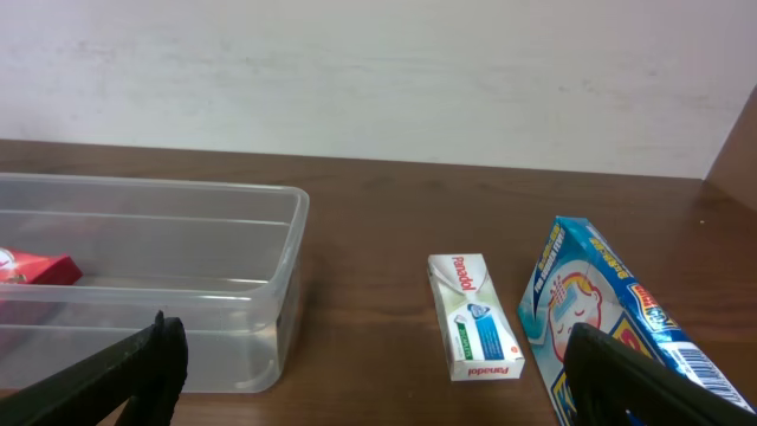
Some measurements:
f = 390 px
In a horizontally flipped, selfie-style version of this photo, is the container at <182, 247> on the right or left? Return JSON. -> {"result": "right"}
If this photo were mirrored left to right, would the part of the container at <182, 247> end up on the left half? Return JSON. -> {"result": "no"}
